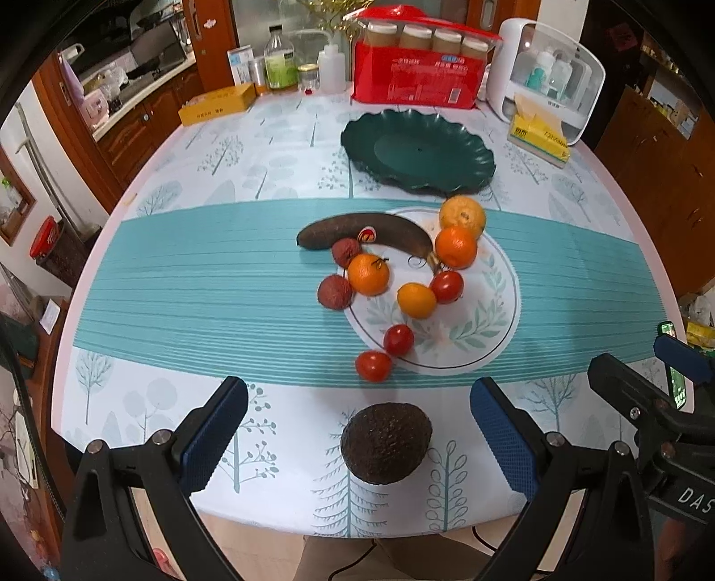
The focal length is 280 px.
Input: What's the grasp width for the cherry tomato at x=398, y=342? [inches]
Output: approximately 1.0 in
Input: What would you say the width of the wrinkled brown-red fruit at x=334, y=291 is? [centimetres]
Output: approximately 3.2 cm
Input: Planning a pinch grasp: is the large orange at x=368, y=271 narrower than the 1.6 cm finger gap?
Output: no
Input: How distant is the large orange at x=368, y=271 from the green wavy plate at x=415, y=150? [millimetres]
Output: approximately 262 mm
